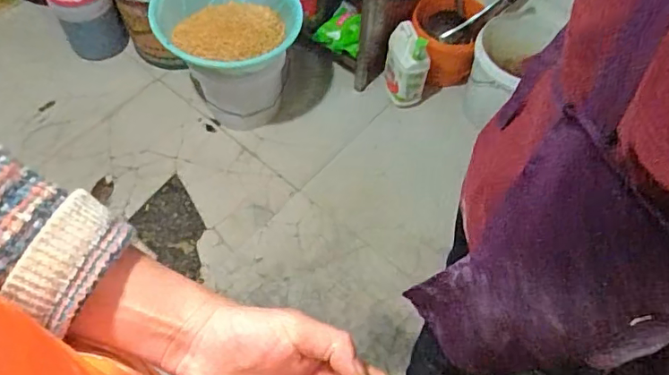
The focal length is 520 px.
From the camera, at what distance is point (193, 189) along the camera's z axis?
1428 mm

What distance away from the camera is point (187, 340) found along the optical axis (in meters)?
0.32

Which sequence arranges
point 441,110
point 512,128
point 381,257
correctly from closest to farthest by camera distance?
point 512,128 < point 381,257 < point 441,110

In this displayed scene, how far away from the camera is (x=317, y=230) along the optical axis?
4.508 ft

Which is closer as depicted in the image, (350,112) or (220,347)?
(220,347)

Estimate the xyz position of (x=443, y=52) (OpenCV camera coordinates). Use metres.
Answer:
(0.304, -0.377, 1.447)

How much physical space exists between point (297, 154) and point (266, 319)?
3.896 feet

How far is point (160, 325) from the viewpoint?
32.1 centimetres

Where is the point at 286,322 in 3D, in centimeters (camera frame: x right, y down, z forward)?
(-2.9, 8.2, 31.7)

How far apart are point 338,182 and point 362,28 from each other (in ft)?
1.41

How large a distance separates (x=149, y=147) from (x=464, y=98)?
0.91 metres

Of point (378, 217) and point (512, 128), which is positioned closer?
point (512, 128)

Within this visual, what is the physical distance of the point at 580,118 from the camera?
0.34 m

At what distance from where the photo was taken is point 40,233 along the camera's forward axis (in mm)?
297

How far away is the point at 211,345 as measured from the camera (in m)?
0.32

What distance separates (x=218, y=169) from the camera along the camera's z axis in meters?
1.42

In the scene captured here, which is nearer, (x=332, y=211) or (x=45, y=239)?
(x=45, y=239)

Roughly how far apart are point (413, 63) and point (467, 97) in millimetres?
196

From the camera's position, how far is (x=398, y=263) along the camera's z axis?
53.31 inches

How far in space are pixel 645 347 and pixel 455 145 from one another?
99.4 centimetres

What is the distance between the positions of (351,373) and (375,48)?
4.264ft

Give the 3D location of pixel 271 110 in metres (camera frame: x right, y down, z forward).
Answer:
(-0.175, -0.215, 1.452)

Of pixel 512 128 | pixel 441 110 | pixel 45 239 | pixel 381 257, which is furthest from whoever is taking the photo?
pixel 441 110
